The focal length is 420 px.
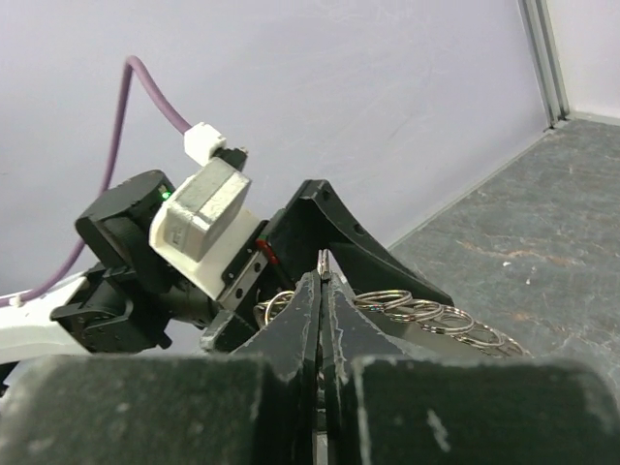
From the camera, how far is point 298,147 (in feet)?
2.317

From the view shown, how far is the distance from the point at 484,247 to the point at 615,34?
38.3 centimetres

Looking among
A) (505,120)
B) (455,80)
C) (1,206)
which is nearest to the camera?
(1,206)

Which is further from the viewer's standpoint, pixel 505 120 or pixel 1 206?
pixel 505 120

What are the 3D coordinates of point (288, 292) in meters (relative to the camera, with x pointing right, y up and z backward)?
(-0.013, -0.037, -0.260)

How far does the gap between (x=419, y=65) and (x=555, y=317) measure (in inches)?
17.97

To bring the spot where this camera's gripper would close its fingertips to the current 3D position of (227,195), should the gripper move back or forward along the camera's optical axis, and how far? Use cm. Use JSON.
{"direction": "forward", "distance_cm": 6.2}

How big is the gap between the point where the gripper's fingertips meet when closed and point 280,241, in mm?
111

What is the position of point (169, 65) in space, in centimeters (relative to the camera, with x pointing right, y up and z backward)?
(-20.1, 23.8, -60.4)

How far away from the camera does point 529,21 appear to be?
710mm

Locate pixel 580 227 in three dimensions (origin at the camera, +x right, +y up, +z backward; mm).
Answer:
(372, 7, -558)

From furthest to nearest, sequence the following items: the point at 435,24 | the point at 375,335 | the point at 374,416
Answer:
1. the point at 435,24
2. the point at 375,335
3. the point at 374,416

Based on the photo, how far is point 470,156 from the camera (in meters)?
0.803

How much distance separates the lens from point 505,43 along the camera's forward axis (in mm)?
727

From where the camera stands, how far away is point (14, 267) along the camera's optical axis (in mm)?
660

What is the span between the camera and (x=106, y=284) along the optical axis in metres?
0.332

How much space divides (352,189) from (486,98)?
304mm

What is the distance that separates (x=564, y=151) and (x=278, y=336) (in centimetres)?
75.9

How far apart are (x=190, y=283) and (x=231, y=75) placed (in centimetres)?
43.8

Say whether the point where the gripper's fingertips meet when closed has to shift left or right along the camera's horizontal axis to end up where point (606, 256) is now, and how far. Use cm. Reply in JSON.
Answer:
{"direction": "right", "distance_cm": 36.6}

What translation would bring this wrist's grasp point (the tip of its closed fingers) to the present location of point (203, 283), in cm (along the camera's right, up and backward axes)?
(-6.3, -1.1, -8.3)

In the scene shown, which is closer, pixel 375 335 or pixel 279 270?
pixel 375 335

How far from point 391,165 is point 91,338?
0.580 metres

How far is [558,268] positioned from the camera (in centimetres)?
52.8

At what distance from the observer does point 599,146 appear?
0.655 m

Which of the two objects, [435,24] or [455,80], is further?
[455,80]

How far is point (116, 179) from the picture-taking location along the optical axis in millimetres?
648
